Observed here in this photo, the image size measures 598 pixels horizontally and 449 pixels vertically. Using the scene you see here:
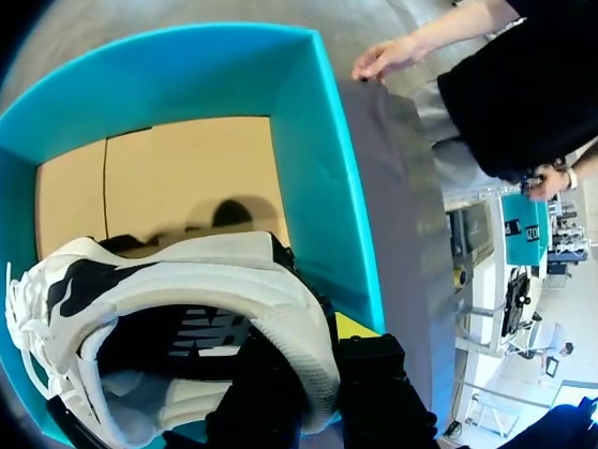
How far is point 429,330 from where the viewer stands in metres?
0.34

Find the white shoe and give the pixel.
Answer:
(179,278)

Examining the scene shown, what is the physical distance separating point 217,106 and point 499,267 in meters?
1.00

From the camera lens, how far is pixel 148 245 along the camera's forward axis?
0.642 ft

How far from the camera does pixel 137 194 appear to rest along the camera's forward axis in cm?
19.4

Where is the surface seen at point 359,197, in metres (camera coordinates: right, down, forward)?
(0.037, -0.016, 0.133)

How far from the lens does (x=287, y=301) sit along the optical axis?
7.8 cm

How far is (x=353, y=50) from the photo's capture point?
1.36 metres

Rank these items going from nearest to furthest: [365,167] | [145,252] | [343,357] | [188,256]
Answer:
[343,357]
[188,256]
[145,252]
[365,167]

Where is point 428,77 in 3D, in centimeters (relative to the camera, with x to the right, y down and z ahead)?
(127.5, -154.5, 167.8)

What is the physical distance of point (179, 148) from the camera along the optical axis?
212 millimetres

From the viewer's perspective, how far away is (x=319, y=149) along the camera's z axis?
15.6cm

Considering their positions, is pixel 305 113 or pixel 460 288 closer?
pixel 305 113

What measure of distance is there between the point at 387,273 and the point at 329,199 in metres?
0.20

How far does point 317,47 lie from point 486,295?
2426 mm

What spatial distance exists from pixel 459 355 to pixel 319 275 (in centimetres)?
242.2

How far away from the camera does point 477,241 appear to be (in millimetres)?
863

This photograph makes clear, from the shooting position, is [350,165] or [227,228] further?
[227,228]
